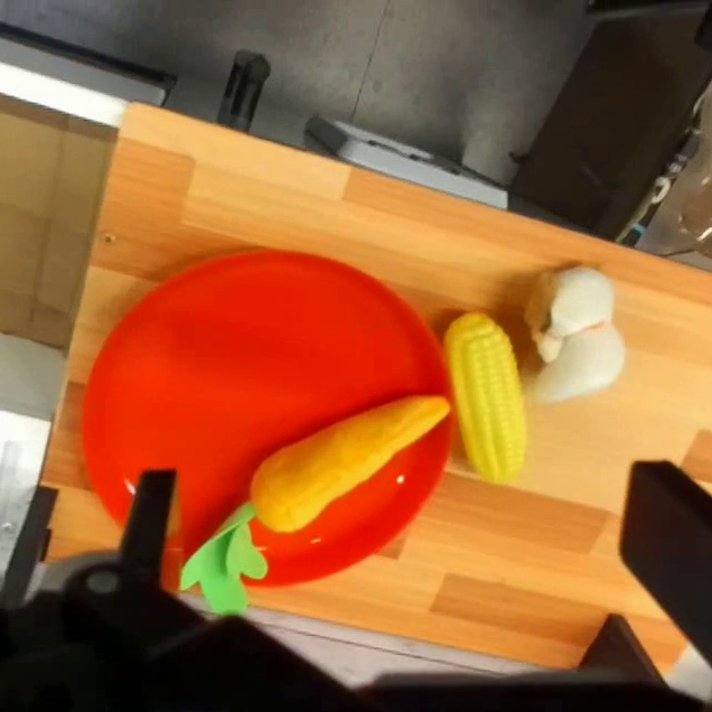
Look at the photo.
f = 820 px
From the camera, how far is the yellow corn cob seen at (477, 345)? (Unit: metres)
0.402
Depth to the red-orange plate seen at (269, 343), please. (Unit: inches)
16.5
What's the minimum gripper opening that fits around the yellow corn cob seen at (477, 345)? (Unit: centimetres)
3.3
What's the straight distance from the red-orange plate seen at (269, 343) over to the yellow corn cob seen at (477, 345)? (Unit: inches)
4.1
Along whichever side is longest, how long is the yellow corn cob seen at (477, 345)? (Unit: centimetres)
9.1
